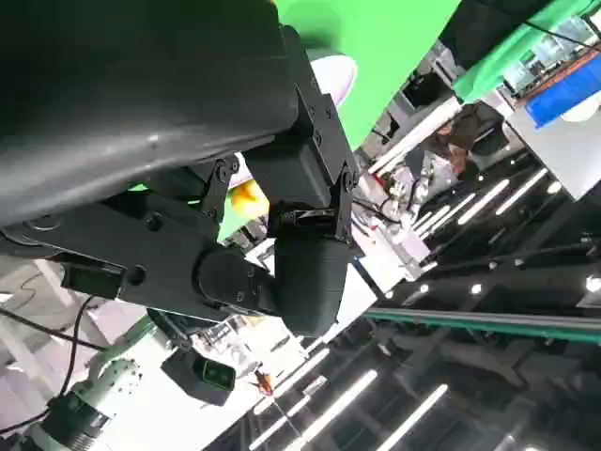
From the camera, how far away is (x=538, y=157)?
4.185 ft

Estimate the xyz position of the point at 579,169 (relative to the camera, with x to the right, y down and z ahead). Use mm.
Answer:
(958, -201, 1278)

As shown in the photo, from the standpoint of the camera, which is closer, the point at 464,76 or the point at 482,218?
the point at 464,76

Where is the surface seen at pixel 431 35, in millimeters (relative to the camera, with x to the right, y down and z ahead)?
(186, -285, 544)

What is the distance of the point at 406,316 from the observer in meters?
4.543

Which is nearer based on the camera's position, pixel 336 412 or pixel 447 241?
pixel 336 412

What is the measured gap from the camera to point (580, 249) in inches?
138.77

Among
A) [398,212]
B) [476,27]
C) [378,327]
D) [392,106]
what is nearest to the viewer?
[476,27]

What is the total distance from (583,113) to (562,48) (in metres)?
0.286

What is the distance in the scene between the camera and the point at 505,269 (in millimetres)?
4092

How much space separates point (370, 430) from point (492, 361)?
4.566 ft

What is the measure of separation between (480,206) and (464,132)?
2.330 metres

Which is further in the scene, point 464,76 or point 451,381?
point 451,381

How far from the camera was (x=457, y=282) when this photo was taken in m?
4.638

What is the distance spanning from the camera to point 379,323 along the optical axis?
497.1 centimetres

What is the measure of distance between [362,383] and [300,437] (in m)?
0.894

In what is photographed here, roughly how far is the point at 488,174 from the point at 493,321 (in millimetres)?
2453

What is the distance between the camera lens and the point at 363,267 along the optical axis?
13.403 ft

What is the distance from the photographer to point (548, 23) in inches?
28.71

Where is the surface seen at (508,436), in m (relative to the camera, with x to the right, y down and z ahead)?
(1.497, 1.553, 2.697)

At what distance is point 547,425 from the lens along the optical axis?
2574 mm

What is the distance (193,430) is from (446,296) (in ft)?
10.654

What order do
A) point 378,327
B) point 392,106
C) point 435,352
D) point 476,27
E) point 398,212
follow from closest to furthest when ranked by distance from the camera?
point 476,27, point 392,106, point 398,212, point 435,352, point 378,327
